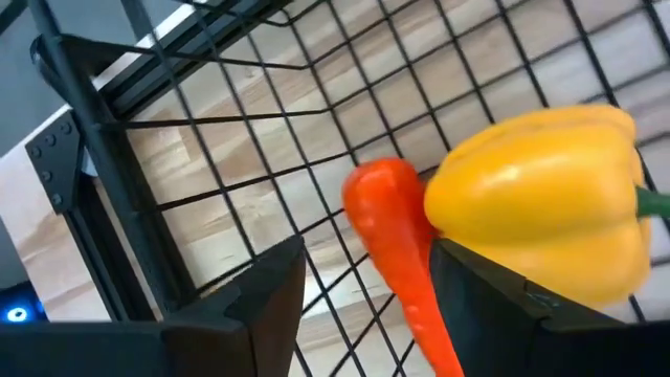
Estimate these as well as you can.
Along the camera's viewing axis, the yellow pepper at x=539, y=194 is 11.4 cm out.
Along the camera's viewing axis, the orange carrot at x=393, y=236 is 16.3 cm out.
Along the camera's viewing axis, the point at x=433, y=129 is 18.9 cm out.
